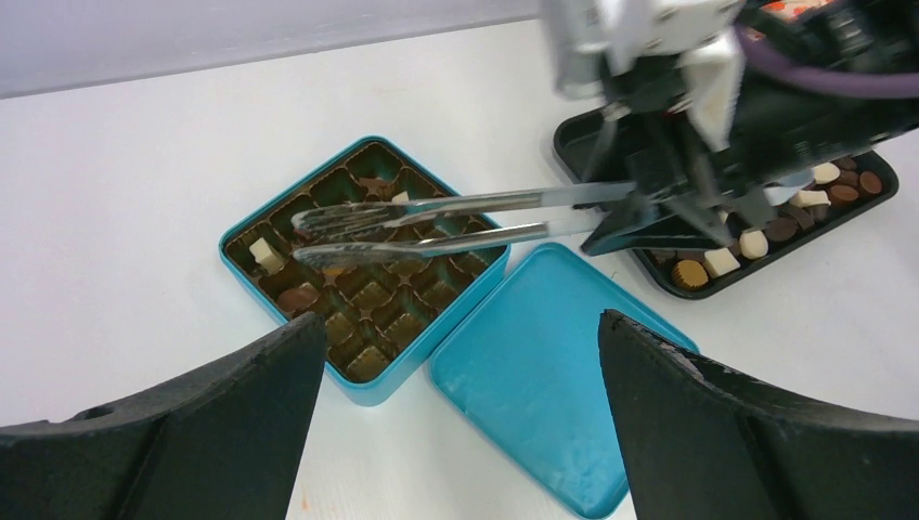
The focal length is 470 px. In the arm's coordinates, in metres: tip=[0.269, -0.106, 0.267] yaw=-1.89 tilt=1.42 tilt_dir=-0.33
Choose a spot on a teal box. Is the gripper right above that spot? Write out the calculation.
Teal box: pixel (393, 306)
Going straight down, the gripper lands at: (446, 451)
Offset right in the picture ~ -0.048 m
Offset up in the picture ~ 0.118 m
Picture right, in the arm's axes = (cos(yaw), sin(yaw)) = (cos(-1.89), sin(-1.89)) = (-0.314, -0.949)
Picture up, in the arm's axes = (-sin(yaw), cos(yaw)) = (0.949, -0.314)
Move = offset right * picture right + offset up * picture up = -0.048 * (-0.314, -0.949) + 0.118 * (0.949, -0.314) = (0.127, 0.009) m
Target = tip + move = (0.269, -0.106) + (0.127, 0.009) = (0.396, -0.097) m
Distance to move = sqrt(0.127**2 + 0.009**2) = 0.127 m
Lined up (within 0.02 m)? 0.127 >= 0.02, so no
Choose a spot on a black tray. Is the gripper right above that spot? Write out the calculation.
Black tray: pixel (576, 134)
Going straight down, the gripper lands at: (446, 451)
Offset right in the picture ~ 0.143 m
Offset up in the picture ~ 0.337 m
Picture right, in the arm's axes = (cos(yaw), sin(yaw)) = (cos(-1.89), sin(-1.89)) = (-0.314, -0.949)
Picture up, in the arm's axes = (-sin(yaw), cos(yaw)) = (0.949, -0.314)
Move = offset right * picture right + offset up * picture up = 0.143 * (-0.314, -0.949) + 0.337 * (0.949, -0.314) = (0.275, -0.242) m
Target = tip + move = (0.269, -0.106) + (0.275, -0.242) = (0.544, -0.348) m
Distance to move = sqrt(0.275**2 + (-0.242)**2) = 0.366 m
Lined up (within 0.02 m)? 0.366 >= 0.02, so no
